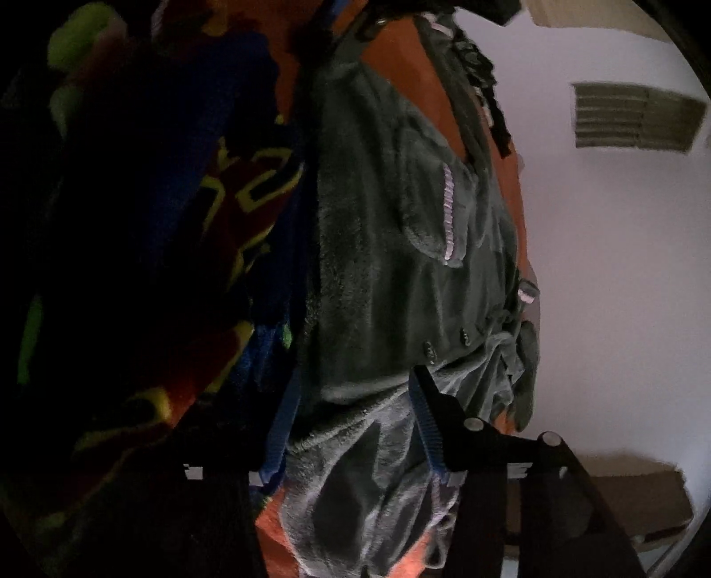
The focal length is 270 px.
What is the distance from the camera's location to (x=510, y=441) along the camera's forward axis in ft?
0.215

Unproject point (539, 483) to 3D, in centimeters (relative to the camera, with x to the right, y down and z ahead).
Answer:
(5.3, 5.3, 5.1)

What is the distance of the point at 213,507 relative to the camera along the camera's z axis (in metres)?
0.043

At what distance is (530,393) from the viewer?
752mm

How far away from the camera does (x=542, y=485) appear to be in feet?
0.164

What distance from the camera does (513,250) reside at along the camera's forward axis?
17.73 inches

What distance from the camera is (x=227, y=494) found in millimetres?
47

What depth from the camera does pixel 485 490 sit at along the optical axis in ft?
0.157

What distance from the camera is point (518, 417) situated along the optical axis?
721mm

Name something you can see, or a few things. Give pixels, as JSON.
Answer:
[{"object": "vent", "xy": [635, 116]}, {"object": "white wall", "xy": [599, 289]}, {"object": "cardboard box", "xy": [644, 497]}]
